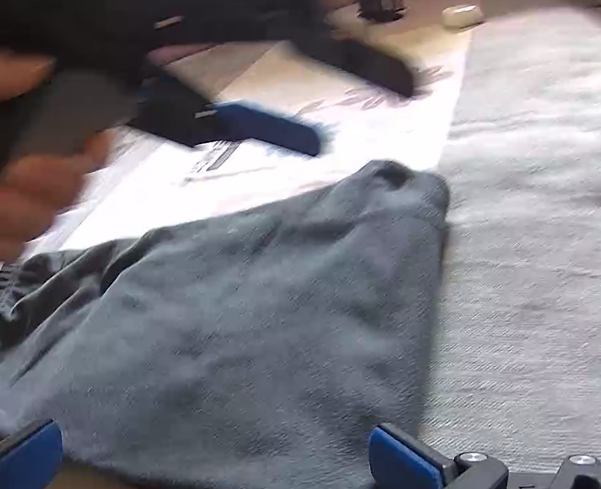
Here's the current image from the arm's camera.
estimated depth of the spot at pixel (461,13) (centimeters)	53.1
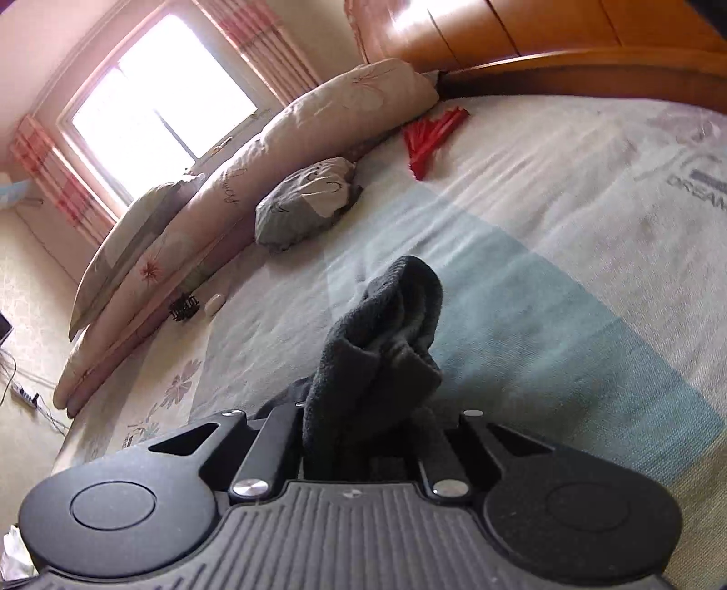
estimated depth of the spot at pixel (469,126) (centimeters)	50.6
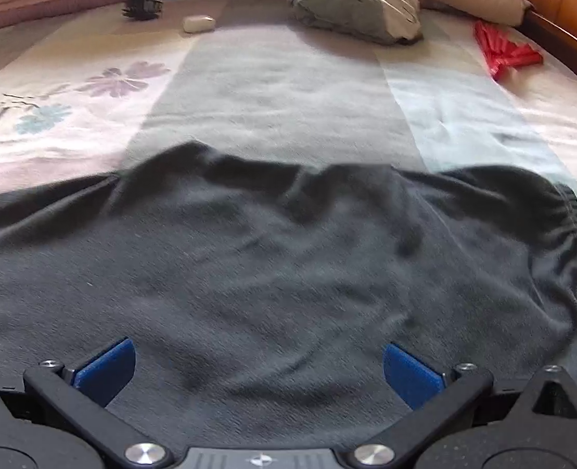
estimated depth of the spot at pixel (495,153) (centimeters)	31.7
